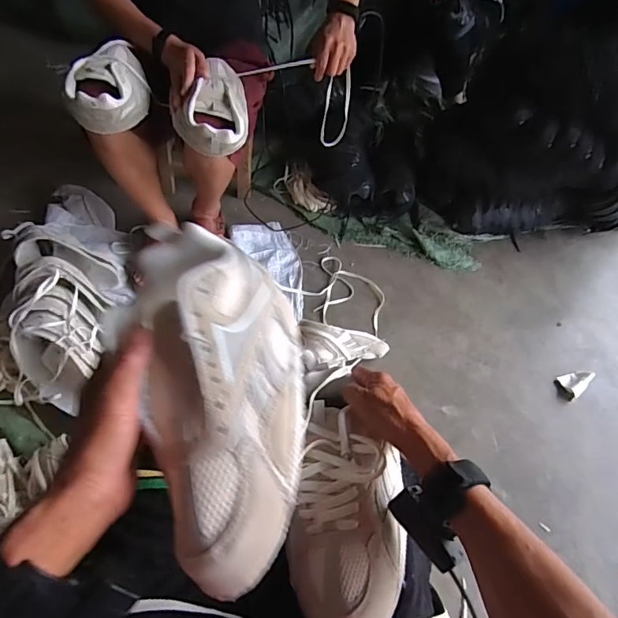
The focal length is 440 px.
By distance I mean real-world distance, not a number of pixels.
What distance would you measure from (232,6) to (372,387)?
117.2 centimetres

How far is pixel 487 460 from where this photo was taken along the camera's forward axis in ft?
3.595

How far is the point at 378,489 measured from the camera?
1.456ft

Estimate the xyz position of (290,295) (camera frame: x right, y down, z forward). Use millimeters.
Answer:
(-56, -39, 1320)

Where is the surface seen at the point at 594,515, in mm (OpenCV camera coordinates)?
(705, 510, 1086)

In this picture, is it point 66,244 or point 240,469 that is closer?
point 240,469

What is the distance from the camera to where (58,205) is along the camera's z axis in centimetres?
147.3

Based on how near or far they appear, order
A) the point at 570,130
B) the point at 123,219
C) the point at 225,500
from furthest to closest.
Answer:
the point at 123,219 → the point at 570,130 → the point at 225,500

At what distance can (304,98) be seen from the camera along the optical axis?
1.642 metres

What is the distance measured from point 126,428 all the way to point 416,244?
1.375 meters

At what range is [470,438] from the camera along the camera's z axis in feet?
3.688

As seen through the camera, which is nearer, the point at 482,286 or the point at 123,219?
the point at 482,286

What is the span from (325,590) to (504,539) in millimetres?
163

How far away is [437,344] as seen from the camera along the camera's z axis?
129.3cm

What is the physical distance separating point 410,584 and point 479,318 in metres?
1.076

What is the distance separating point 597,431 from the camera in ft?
3.932

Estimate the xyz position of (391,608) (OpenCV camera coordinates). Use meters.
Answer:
(0.073, 0.265, 0.391)

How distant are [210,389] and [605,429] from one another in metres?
1.305

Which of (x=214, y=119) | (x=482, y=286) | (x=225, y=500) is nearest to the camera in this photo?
(x=225, y=500)

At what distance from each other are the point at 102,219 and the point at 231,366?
1.429 meters

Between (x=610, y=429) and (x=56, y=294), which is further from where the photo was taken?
(x=610, y=429)

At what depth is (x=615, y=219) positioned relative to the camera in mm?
1567

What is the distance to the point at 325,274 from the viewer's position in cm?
140.2
